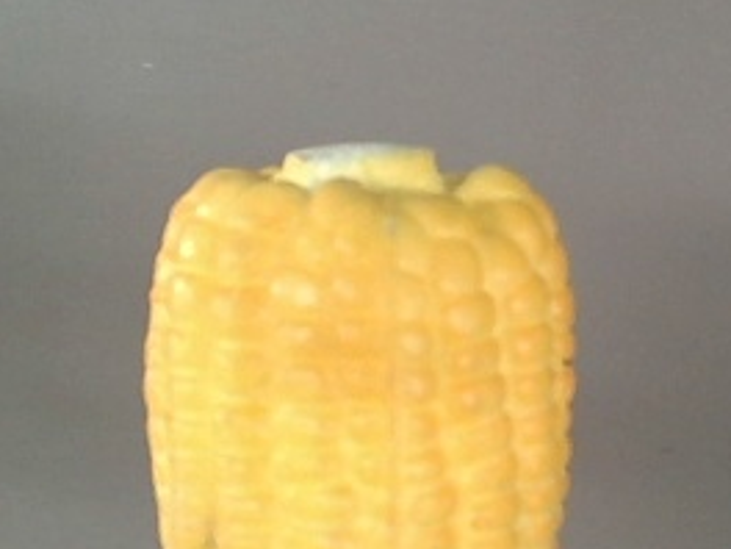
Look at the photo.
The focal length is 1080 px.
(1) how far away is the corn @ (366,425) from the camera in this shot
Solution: The corn @ (366,425) sits 0.116 metres from the camera.
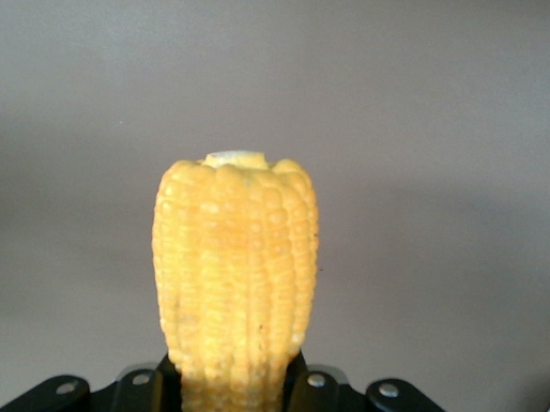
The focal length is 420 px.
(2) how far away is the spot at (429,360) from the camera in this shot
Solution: The spot at (429,360) sits 0.493 metres from the camera.
